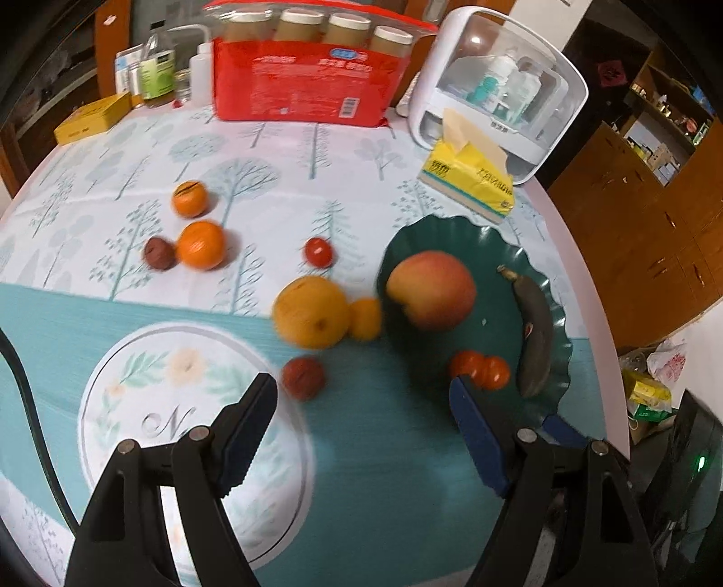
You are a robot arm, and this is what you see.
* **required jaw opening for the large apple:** 6 centimeters.
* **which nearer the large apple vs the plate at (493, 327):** The large apple.
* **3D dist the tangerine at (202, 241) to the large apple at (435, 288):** 18 centimeters.
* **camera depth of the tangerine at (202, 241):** 19 centimeters.
